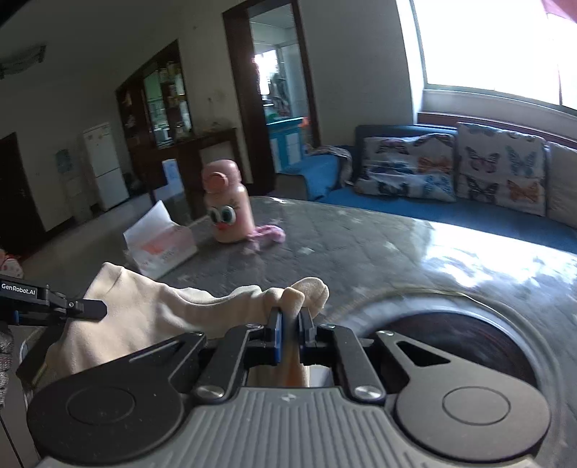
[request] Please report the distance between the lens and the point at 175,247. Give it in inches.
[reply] 17.3 inches
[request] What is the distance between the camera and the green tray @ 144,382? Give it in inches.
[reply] I can't see the green tray here.
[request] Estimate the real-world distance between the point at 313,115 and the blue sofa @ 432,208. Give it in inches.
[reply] 49.7 inches
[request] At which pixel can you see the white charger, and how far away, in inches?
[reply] The camera can't see the white charger from here.
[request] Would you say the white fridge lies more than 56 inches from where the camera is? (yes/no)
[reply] yes
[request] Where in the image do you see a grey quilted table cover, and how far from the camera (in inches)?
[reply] I don't see any grey quilted table cover in this image.
